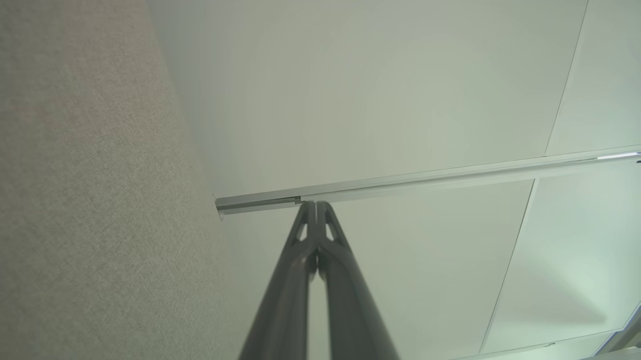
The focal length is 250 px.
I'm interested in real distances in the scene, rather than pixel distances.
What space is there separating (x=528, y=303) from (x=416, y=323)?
55.4cm

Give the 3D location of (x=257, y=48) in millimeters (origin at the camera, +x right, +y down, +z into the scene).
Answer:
(-145, -326, 550)

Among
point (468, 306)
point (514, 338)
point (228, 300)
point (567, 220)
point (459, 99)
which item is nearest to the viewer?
point (228, 300)

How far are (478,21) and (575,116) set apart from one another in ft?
1.508

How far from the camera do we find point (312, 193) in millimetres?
746

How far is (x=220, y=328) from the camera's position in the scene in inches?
13.84

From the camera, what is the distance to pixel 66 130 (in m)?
0.156

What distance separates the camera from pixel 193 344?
0.271 metres

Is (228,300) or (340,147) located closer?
(228,300)

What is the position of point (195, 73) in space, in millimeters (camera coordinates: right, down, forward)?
(-293, -273, 557)

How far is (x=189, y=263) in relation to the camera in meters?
0.286

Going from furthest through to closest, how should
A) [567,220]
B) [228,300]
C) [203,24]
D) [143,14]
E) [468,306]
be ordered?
[468,306] > [567,220] > [203,24] > [228,300] > [143,14]

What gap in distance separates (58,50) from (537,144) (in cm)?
103.9

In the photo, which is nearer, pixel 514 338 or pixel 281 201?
pixel 281 201

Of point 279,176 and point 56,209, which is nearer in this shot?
point 56,209

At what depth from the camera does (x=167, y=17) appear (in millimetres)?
500

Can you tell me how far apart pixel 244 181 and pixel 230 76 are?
27.7cm

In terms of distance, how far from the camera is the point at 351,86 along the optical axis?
61.3cm

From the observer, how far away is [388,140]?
692 mm

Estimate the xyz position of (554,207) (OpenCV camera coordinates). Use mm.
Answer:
(861, 62, 872)

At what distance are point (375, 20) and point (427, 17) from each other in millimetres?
125

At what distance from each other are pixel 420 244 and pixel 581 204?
632mm

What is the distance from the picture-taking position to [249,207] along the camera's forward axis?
75.2 cm
